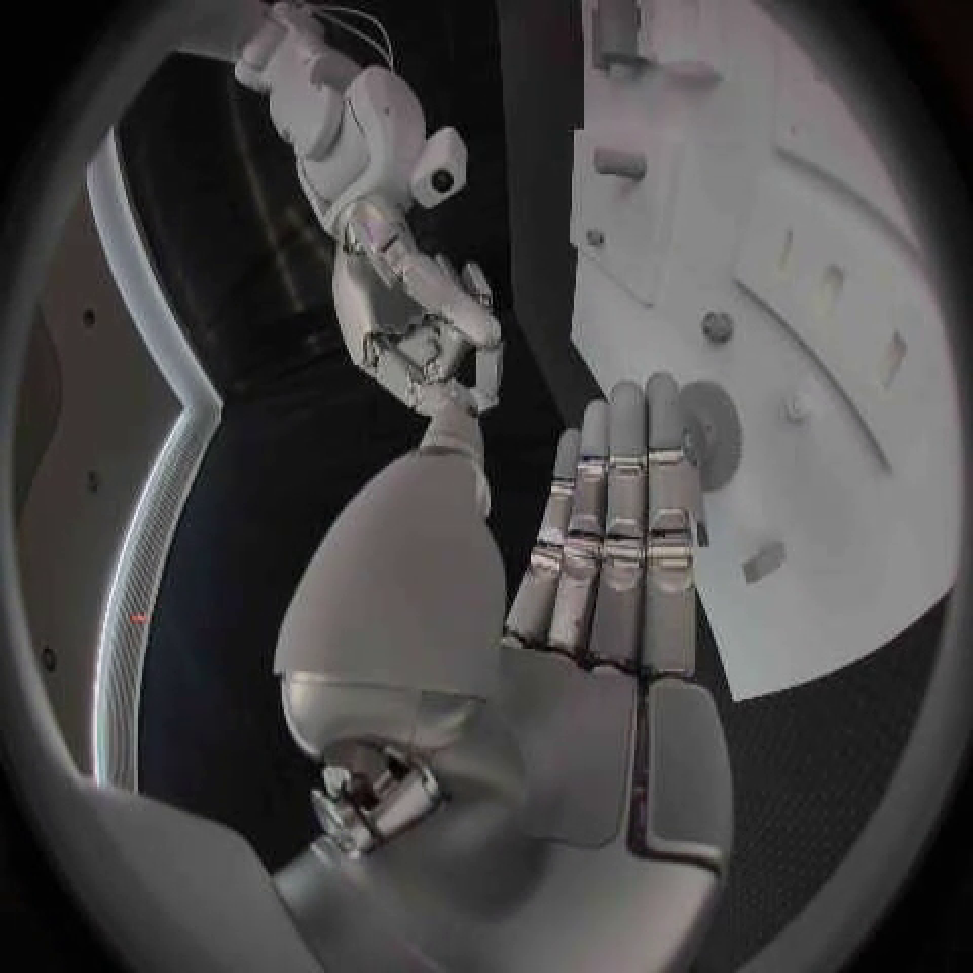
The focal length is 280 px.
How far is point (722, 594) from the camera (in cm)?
15.8
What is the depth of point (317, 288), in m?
1.133
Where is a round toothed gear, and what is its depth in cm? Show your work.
Location: (710, 414)
Endpoints: (704, 382), (727, 483)
Size in pixels = sqrt((727 - 704)**2 + (483 - 382)**2) = 104 px
True size ~ 5.6 cm
Depth = focal length * true size / size in pixels = 280 * 5.6 / 104 = 15.1 cm
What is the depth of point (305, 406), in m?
1.079
